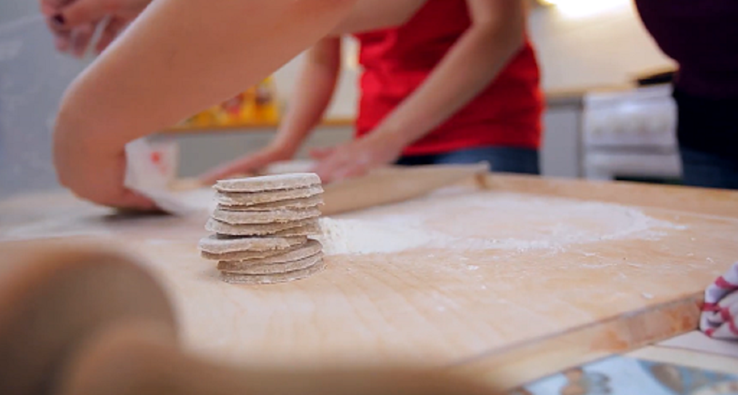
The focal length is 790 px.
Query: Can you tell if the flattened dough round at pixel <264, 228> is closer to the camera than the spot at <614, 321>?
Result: No
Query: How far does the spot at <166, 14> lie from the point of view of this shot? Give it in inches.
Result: 19.3 in
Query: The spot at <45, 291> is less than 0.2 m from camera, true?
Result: No
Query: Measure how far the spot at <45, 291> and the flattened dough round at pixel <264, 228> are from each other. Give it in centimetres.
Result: 15.6 cm
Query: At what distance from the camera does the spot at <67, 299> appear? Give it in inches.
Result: 13.5 in
